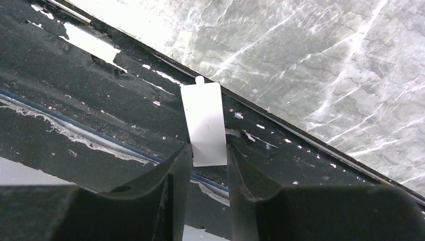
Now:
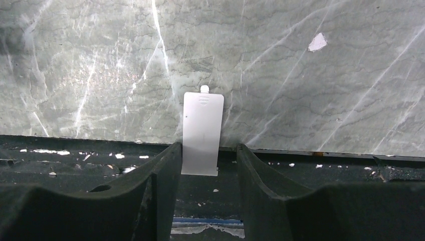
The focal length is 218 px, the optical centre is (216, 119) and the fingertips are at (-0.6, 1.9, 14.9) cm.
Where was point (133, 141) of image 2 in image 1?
[262, 107]
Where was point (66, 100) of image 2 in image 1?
[233, 37]
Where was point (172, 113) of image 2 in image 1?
[319, 98]
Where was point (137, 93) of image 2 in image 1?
[305, 65]
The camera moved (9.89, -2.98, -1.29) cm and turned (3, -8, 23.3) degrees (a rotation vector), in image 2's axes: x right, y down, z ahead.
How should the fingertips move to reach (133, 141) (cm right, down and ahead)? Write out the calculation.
In image 1: (262, 107)
Lens distortion: small
Without the rotation = (262, 107) rotated by (-3, 8, -23.3) degrees = (287, 94)
Shift in x = 287 − 133 = 154 px
Pixels from centre = 287 − 216 = 71 px
Depth = (focal length × move right − pixels from centre × move ahead) / shift = (218 × 9.89 − 71 × (-1.29)) / 154 = (2156.02 − (-91.59)) / 154 = 2247.61 / 154 = 14.6 cm
Right of the camera = (x − centre x) × depth / focal length = (133 − 216) × 14.6 / 218 = -5.6 cm
Down from the camera = (y − centre y) × depth / focal length = (141 − 119) × 14.6 / 218 = 1.5 cm
From the fingertips = (right, down, depth) − fingertips = (-5.6, 1.5, 14.6) − (-0.6, 1.9, 14.9) = (-5.0, -0.4, -0.3) cm
Between the fingers? maybe
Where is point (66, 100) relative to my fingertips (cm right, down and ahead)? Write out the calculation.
In image 1: (233, 37)
Lens distortion: small
Without the rotation = (233, 37) rotated by (-3, 8, -23.3) degrees = (231, 43)
Shift in x = 231 − 66 = 165 px
Pixels from centre = 231 − 216 = 15 px
Depth = (focal length × move right − pixels from centre × move ahead) / shift = (218 × 9.89 − 15 × (-1.29)) / 165 = (2156.02 − (-19.35)) / 165 = 2175.37 / 165 = 13.2 cm
Right of the camera = (x − centre x) × depth / focal length = (66 − 216) × 13.2 / 218 = -9.1 cm
Down from the camera = (y − centre y) × depth / focal length = (100 − 119) × 13.2 / 218 = -1.2 cm
From the fingertips = (right, down, depth) − fingertips = (-9.1, -1.2, 13.2) − (-0.6, 1.9, 14.9) = (-8.5, -3.1, -1.7) cm
Between the fingers? no
